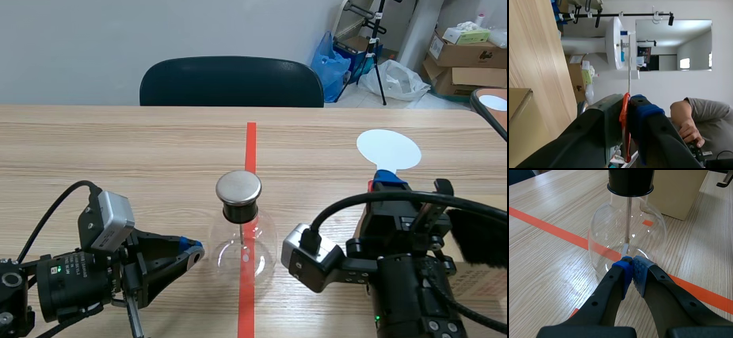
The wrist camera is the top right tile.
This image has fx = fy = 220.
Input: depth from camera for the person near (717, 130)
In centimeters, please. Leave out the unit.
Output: 96.9
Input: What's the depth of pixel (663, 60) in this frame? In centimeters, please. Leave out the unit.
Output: 270.0
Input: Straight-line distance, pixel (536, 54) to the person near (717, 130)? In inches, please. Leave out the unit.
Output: 34.1
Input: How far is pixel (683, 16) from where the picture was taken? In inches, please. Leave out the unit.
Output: 94.7
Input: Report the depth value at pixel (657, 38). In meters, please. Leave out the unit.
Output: 2.723
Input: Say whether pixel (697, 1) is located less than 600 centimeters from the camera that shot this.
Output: Yes.
